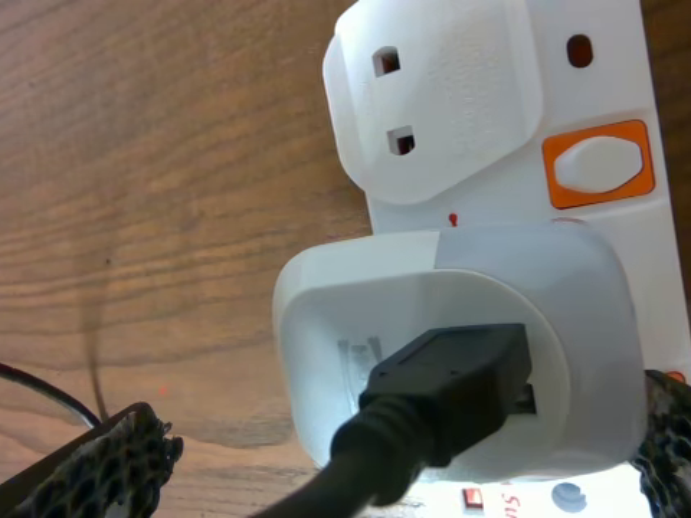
(1) Point to a white adapter.
Solution: 595,346
(2) What's the range from the camera to the orange switch seen at 599,163? Round it. Say it as you would aloud.
Solution: nine centimetres
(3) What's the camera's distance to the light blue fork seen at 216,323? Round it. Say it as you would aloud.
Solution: not in this picture
(4) Tell me how far into the scene pixel 406,353 sits, measured from the camera. Round it. Say it as you would aloud.
Solution: six centimetres
(5) Where in the image can you see a socket?
Solution: 500,87
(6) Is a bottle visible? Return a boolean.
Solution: false
